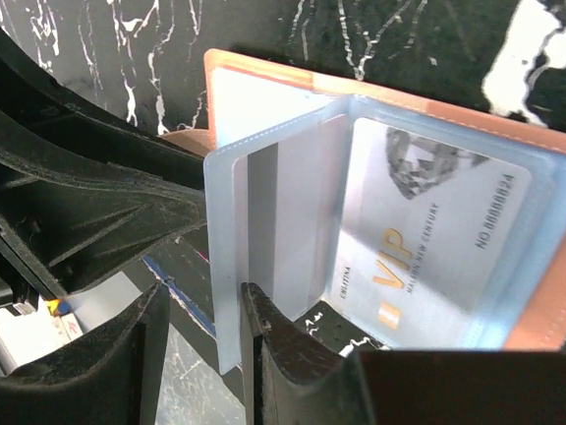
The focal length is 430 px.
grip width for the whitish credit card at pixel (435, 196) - 5 centimetres.
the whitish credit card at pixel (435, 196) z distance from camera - 13 centimetres.
